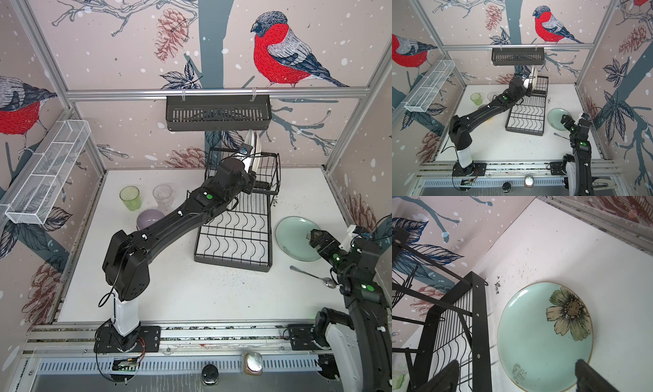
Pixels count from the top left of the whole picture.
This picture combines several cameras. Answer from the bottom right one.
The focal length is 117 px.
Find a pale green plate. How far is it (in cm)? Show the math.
Pixel: (540, 340)
Opposite edges: (497, 339), (593, 339)
Size in the image = 593 - 497 = 96 px
True size: about 19.0 cm
Depth = focal length * true size / size in the image = 117 * 19.0 / 96 = 23.2 cm
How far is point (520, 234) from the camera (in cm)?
41.7
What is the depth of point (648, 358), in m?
0.151
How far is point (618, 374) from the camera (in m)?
0.160
